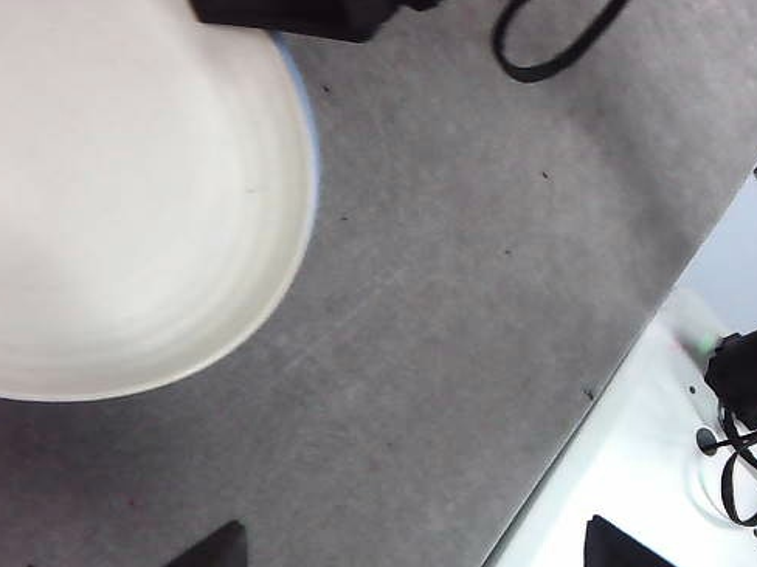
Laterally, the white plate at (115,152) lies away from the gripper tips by 11.0 cm to the left.
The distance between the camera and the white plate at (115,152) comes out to 25.4 cm.
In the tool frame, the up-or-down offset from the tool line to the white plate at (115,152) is 5.5 cm up.
